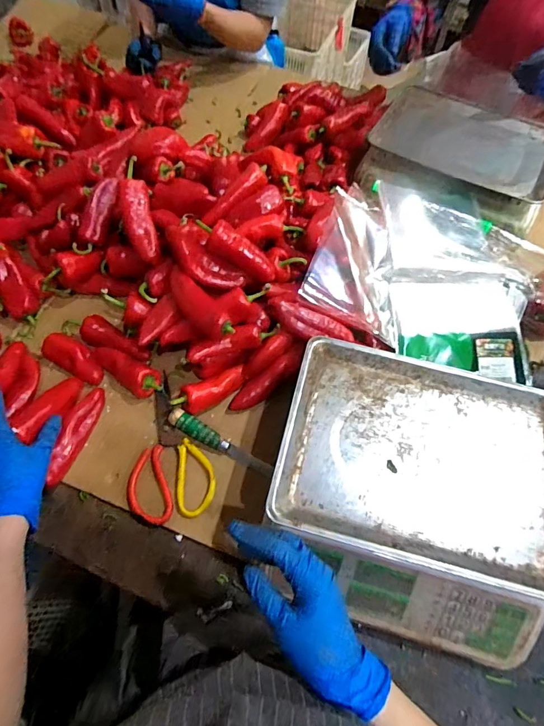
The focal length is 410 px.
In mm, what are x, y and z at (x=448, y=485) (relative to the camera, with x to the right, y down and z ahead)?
(210, 146, 488)

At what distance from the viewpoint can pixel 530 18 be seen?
837 mm

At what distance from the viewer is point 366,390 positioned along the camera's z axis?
0.538 metres

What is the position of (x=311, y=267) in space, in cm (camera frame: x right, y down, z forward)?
(6.0, -14.5, 62.2)

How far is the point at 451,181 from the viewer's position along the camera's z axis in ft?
2.485

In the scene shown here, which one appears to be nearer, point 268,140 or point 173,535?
point 173,535

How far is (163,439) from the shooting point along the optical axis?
0.606 m

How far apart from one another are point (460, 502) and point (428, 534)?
5.8cm

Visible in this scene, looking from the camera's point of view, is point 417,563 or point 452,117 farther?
point 452,117

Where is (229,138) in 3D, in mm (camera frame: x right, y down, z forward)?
(-99, -520, 950)

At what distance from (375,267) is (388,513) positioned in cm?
37.8

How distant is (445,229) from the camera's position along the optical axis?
28.48 inches

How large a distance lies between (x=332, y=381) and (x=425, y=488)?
0.556 feet

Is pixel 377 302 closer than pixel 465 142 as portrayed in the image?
Yes

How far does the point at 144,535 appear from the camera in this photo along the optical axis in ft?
1.805

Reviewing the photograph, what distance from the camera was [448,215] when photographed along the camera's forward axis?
72.3 cm

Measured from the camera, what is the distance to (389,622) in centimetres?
48.3

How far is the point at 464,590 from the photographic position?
0.461m

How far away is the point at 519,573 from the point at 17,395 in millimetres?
683

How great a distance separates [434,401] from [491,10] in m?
0.902

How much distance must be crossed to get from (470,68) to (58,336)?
42.77 inches

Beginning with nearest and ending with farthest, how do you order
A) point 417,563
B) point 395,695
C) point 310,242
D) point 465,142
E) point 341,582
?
point 395,695 < point 417,563 < point 341,582 < point 310,242 < point 465,142

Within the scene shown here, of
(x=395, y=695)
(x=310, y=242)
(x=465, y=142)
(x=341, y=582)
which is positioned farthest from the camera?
(x=465, y=142)
